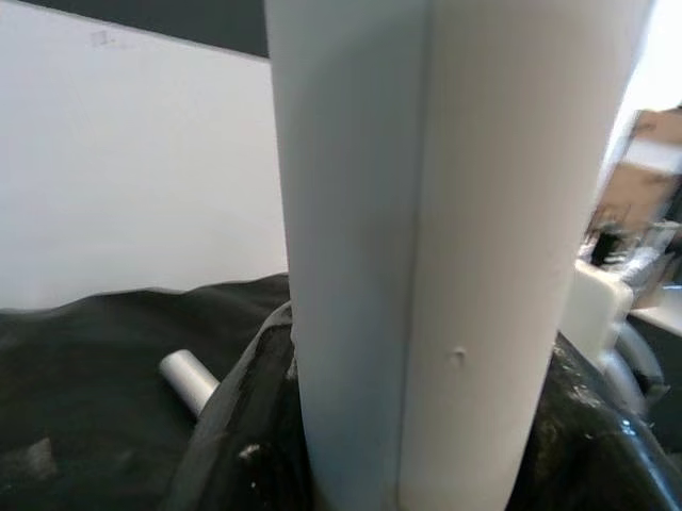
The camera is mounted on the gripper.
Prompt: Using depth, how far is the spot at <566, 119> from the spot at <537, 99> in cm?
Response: 0.5 cm

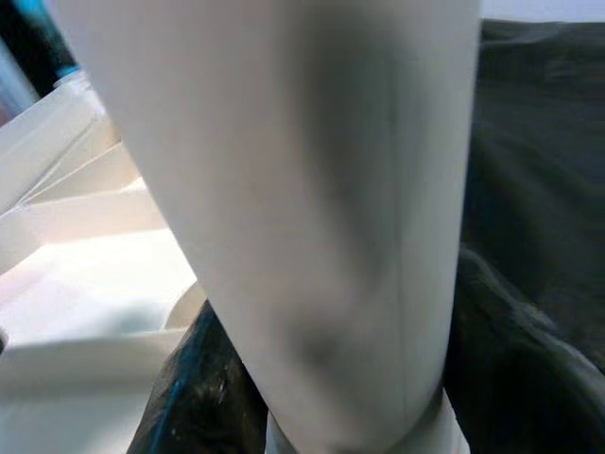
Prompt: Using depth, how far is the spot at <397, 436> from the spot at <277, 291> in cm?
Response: 3.5 cm

